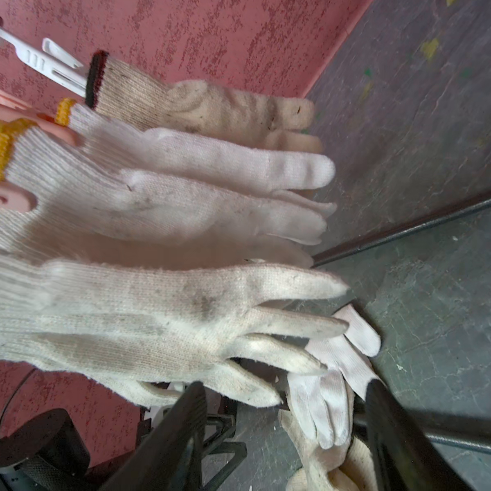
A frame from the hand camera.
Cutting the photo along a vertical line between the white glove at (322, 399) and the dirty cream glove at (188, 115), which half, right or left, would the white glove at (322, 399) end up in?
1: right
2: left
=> 1
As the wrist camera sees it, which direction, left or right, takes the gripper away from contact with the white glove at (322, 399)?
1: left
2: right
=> 1
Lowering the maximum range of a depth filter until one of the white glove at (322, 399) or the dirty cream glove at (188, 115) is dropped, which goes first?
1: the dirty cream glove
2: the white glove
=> 2
